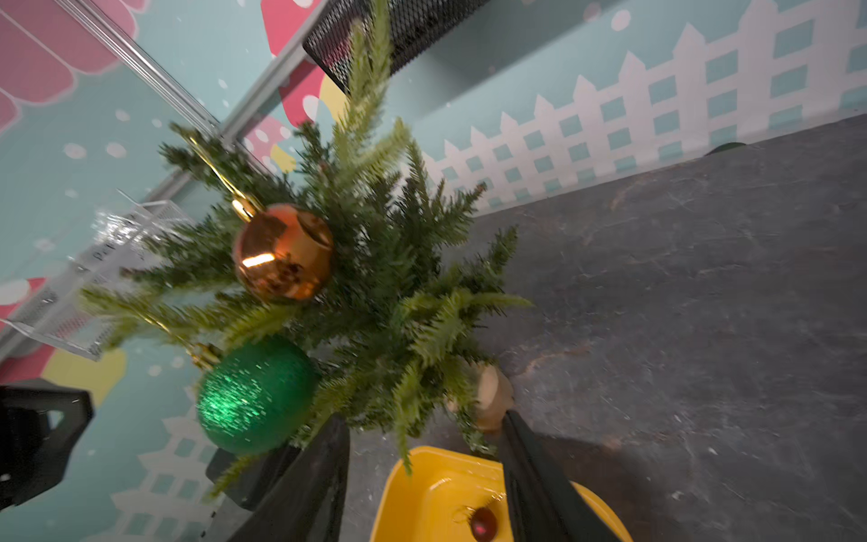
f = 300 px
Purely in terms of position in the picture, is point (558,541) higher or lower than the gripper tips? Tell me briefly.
In the picture, point (558,541) appears lower than the gripper tips.
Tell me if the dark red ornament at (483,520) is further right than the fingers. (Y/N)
Y.
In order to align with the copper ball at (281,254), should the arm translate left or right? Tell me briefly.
Left!
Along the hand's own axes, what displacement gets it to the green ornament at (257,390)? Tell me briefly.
Go 8.6cm to the left, 3.3cm down and 4.6cm forward.
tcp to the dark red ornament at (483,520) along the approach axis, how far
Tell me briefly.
Approximately 10.5cm.
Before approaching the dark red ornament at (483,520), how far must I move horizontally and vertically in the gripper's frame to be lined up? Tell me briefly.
The gripper should go 5.6cm to the right and 26.7cm down.
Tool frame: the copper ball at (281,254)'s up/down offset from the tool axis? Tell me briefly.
2.8cm up in the wrist view.
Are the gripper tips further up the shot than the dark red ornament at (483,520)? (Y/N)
Y.
